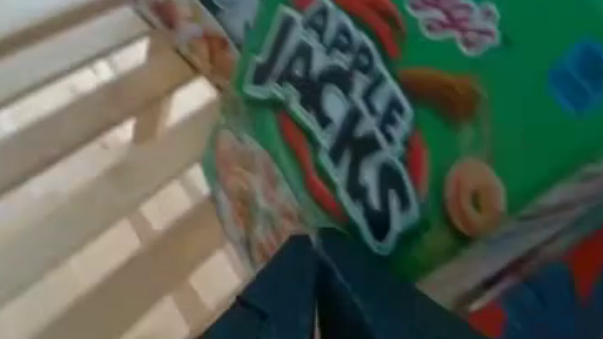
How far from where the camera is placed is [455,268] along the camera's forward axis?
96 mm

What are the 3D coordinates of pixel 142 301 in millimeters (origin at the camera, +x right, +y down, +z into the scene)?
(-43, 35, 141)

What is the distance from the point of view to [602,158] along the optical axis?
0.07m

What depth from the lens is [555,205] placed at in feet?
0.27

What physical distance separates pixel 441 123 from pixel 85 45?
5.68 inches

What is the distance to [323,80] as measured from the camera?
0.344 ft

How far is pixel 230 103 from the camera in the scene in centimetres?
13.5

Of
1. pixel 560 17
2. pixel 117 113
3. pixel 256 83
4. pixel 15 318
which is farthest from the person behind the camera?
pixel 15 318

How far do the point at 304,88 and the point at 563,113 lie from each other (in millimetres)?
51

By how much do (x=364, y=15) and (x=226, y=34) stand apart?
0.09 meters

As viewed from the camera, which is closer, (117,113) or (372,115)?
(372,115)

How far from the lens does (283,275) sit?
0.266ft

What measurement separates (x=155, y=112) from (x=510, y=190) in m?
0.13

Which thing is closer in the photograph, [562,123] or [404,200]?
[562,123]

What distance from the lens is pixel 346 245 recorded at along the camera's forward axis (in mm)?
95

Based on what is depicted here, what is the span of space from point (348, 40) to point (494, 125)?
0.03 meters

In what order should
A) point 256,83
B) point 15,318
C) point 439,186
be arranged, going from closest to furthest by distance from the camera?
point 439,186 < point 256,83 < point 15,318

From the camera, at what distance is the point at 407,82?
9.0cm

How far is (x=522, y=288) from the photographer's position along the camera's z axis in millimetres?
114

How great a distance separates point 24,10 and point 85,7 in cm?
2.2

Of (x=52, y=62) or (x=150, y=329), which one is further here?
(x=150, y=329)

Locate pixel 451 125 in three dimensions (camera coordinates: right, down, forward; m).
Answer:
(0.023, -0.007, 0.085)

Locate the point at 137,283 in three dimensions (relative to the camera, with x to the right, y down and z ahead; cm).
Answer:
(-4.5, 3.1, 14.4)
